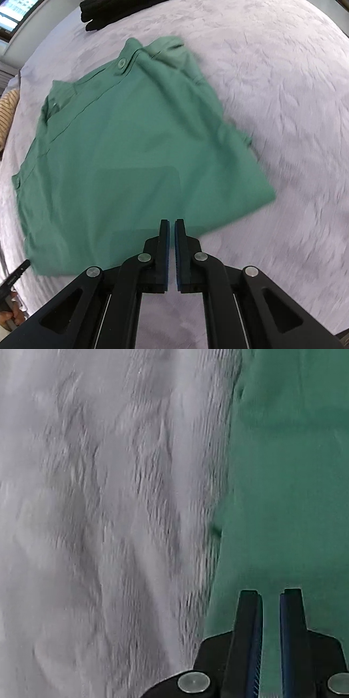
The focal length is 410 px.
1. Find the real distance, not the image one, between point [245, 522] and point [334, 584].
~3.8 cm.
2. Point [310, 361] and point [228, 572]: distance?
~8.7 cm.
3. Camera distance of point [334, 584]?
~13.3 cm.
4. Camera-to-point [228, 572] range?
~14.4 cm.
5. How far is point [284, 371] from where the picture was taken?
~14.5 cm.
6. Let me know whether point [301, 404] is farther from the camera than 29 cm. True or false?
False.
7. So how far away from us is point [245, 522] in this picture?
~14.3 cm.
8. Taking 7 cm as the threshold, is point [310, 361] beyond it from the camera? True or false?
True.
